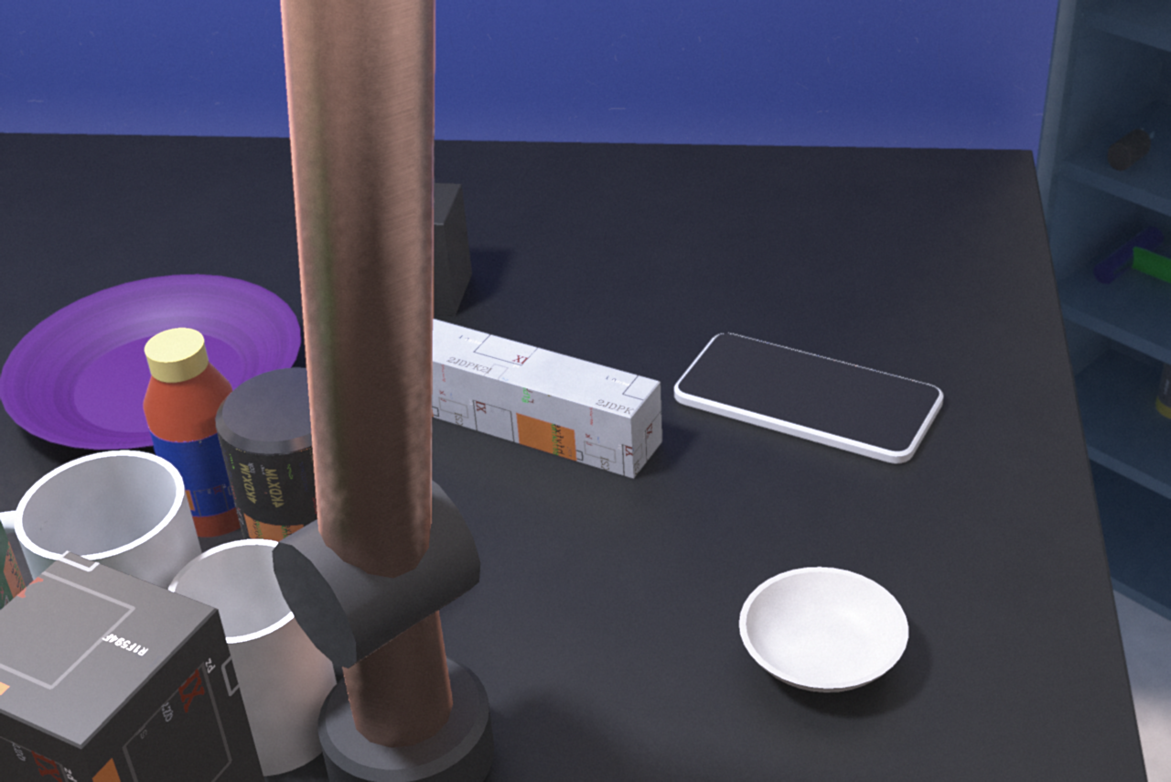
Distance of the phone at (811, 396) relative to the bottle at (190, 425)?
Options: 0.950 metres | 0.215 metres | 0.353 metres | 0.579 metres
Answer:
0.353 metres
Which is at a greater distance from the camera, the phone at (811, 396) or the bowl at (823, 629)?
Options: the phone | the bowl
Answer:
the phone
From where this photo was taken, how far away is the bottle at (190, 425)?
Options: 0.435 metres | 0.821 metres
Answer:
0.821 metres
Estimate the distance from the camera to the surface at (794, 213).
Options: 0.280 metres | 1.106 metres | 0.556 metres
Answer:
1.106 metres
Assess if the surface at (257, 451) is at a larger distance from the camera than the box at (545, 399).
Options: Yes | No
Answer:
No
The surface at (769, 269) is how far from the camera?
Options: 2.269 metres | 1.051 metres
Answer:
1.051 metres
